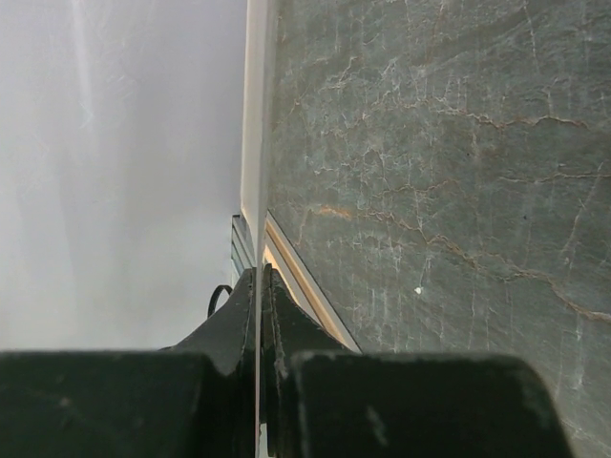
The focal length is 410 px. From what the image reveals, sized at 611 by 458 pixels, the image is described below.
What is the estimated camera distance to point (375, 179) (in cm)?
24.1

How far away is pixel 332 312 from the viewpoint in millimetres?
307

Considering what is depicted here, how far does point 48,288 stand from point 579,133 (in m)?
0.687

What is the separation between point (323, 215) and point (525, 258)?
178 mm

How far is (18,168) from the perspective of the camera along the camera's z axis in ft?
1.698

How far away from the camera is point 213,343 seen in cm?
7.9

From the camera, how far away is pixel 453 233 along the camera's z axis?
0.183 meters

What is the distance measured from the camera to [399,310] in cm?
22.6

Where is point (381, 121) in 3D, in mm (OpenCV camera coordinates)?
(41, -58, 230)

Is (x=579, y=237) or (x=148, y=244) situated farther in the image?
(x=148, y=244)

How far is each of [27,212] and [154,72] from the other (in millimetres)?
267

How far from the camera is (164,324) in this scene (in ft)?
2.313

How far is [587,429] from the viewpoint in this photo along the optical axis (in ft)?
0.439

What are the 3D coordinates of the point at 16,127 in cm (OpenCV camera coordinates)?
(-37.2, -13.1, 49.6)

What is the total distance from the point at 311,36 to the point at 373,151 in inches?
4.98

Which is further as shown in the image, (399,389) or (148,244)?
(148,244)

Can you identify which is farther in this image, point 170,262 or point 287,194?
point 170,262
